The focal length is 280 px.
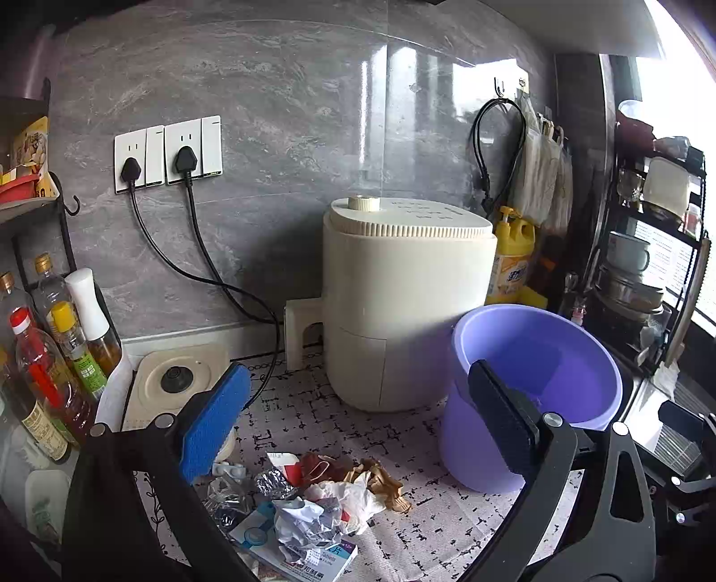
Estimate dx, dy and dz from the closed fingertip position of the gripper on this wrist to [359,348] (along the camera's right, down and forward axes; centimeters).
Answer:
(0.3, 3.4, 17.3)

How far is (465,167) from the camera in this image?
1.647 ft

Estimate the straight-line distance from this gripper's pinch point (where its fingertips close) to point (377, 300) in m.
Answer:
0.145

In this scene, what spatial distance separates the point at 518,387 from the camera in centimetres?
31.6

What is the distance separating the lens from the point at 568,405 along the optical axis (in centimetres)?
24.2

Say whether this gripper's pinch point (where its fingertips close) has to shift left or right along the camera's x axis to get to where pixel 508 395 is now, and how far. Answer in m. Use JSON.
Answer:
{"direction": "right", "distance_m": 0.053}

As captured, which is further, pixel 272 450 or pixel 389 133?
pixel 389 133

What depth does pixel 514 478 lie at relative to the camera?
0.624ft

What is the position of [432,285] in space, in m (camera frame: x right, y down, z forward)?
(0.075, -0.001, 0.266)

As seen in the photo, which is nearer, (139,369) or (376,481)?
(376,481)

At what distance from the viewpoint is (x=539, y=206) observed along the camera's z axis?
1.709ft

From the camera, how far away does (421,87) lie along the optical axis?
0.395m

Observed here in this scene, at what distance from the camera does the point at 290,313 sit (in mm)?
352

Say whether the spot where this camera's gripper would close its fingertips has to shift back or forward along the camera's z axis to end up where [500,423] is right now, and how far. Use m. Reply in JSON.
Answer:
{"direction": "back", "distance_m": 0.051}

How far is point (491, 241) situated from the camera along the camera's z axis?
0.280 m

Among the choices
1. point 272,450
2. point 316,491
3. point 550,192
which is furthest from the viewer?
point 550,192

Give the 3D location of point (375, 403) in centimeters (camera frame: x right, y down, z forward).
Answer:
(2.4, 15.1, 33.4)

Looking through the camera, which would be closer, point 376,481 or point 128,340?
point 376,481

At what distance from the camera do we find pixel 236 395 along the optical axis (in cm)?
9.6

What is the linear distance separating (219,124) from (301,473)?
0.449 metres

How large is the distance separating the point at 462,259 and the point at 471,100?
1.378 ft

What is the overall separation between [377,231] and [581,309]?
507 mm

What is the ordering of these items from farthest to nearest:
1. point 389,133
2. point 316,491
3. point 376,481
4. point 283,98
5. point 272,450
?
point 389,133 → point 283,98 → point 272,450 → point 376,481 → point 316,491

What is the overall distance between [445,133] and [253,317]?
1.606 ft

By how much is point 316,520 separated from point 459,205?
1.881ft

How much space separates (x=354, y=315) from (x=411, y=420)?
181 millimetres

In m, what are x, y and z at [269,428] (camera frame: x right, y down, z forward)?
(-0.116, 0.188, 0.319)
